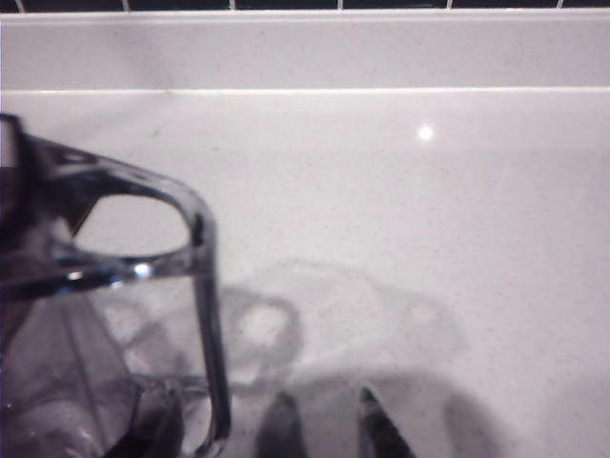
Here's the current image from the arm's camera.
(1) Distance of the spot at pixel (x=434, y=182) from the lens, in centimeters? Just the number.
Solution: 24.7
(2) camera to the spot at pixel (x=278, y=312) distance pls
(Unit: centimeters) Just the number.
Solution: 17.8
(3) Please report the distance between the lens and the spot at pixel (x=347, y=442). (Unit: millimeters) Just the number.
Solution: 138
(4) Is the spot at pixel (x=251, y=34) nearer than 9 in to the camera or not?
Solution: no
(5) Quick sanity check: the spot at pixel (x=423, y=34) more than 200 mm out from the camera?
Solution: yes
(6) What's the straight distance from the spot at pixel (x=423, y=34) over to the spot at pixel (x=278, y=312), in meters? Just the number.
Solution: 0.238
